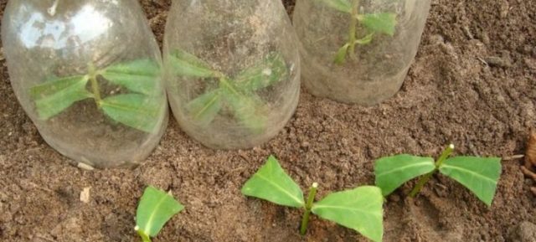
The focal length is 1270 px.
Input: 0.48 inches of clearance, enough for the green leaf located at [475, 175]? Reply YES or NO.
Output: NO
Input: distance camera the plant stem located at [308, 208]
Use inches. A rough figure will do. Reply in plain English.
Output: Looking through the camera, the plant stem located at [308, 208] is about 36 inches away.
Input: What is the length of the green leaf cutting located at [113, 106] at its widest or tallest, whichever is longer, in inches? A rough figure will do. Reply in plain English.
Output: The real-world length of the green leaf cutting located at [113, 106] comes to approximately 4 inches.
Input: I'd like to know the distance between the green leaf located at [475, 175] and the plant stem located at [308, 208]. Use inches. A rough figure will do. Reply in plain English.
Output: The actual distance between the green leaf located at [475, 175] and the plant stem located at [308, 208] is close to 5 inches.
